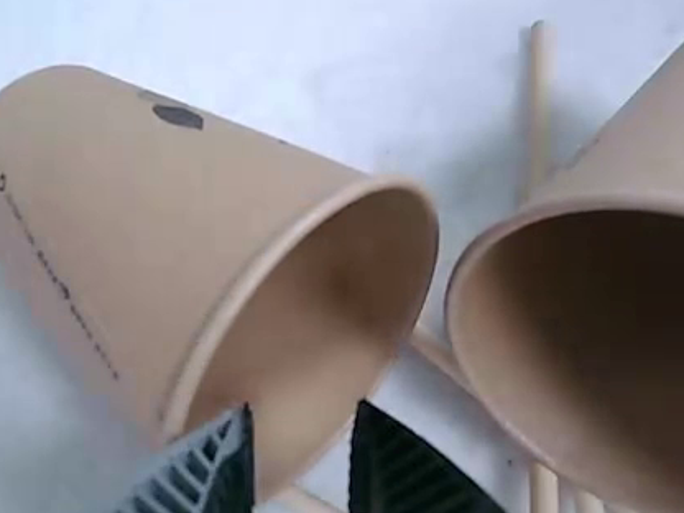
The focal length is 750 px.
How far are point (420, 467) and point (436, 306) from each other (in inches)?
2.52

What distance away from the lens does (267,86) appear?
0.199 m

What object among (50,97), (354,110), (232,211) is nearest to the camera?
(232,211)

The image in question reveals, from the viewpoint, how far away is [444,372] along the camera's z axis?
16.2 cm

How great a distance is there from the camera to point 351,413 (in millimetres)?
152

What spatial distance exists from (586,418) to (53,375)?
4.44 inches

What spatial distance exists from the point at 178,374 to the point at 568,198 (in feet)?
0.188

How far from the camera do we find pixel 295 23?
20.8cm

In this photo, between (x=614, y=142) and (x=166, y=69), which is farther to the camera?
(x=166, y=69)

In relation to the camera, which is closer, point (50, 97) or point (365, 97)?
point (50, 97)

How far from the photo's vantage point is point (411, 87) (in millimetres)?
198

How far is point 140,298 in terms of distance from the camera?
0.107 metres

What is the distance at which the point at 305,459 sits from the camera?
146mm

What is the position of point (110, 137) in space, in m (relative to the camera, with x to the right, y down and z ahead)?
(-0.039, -0.020, 0.126)

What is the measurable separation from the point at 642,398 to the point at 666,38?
103mm

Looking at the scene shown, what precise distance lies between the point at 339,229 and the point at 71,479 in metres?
0.079

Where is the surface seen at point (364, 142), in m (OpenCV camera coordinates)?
(0.006, -0.029, 0.192)

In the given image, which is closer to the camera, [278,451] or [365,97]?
[278,451]

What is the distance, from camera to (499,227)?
10.8 centimetres

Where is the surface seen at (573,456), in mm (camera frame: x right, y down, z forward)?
(40, 35, 135)

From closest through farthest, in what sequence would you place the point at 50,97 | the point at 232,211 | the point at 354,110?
the point at 232,211 < the point at 50,97 < the point at 354,110

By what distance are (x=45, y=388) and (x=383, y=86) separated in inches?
4.45

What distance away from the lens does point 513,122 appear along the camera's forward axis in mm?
193
